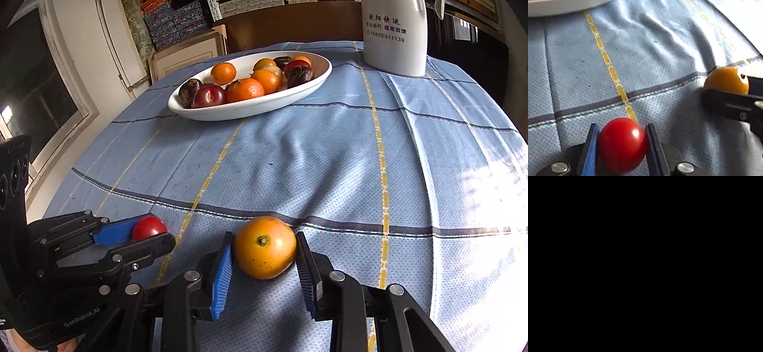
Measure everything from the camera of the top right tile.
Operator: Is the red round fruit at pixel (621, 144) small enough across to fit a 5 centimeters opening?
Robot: yes
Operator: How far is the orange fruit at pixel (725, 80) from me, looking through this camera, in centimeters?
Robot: 13 centimeters or so.
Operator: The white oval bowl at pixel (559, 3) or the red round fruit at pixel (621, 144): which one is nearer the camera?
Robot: The closer one is the red round fruit.
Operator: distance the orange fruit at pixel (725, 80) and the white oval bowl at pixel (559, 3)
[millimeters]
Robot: Straight line: 161 millimeters.
